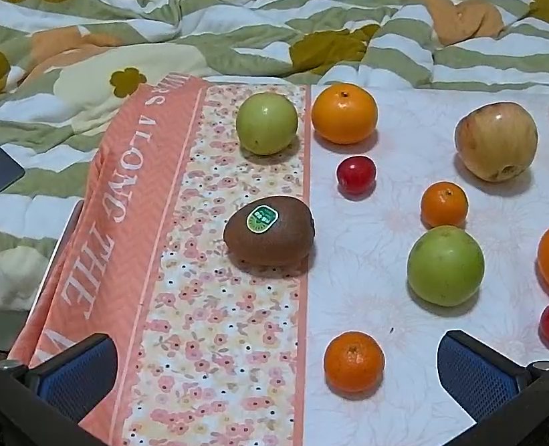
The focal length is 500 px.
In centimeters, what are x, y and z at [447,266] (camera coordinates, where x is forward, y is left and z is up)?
(30.7, -11.1, -2.8)

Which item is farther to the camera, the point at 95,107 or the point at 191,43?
the point at 191,43

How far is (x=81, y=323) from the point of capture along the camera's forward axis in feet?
1.01

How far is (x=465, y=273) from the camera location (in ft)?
1.01

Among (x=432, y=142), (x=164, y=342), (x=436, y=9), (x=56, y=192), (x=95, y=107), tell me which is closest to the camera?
(x=164, y=342)

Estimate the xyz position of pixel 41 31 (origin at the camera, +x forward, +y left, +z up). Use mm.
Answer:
(943, 504, 414)

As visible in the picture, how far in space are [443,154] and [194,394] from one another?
30.2 cm

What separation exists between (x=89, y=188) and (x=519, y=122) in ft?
1.16

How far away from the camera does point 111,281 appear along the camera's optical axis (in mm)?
353

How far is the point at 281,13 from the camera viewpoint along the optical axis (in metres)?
1.05

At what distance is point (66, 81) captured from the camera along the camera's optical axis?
83.6cm

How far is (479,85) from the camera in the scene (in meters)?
0.86

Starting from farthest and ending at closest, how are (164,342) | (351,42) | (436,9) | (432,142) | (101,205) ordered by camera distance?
(436,9), (351,42), (432,142), (101,205), (164,342)

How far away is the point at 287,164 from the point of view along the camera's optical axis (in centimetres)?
43.6

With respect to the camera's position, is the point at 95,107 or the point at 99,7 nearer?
the point at 95,107

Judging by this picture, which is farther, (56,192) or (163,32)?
(163,32)

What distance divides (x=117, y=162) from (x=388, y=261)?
0.822 feet

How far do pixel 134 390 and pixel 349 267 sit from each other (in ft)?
0.56

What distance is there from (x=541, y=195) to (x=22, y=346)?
42.2 cm

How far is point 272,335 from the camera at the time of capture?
32.2cm

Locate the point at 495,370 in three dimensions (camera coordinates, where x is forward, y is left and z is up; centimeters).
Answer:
(10.6, -5.2, -3.5)

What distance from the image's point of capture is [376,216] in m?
0.39

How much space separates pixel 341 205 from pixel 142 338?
186mm
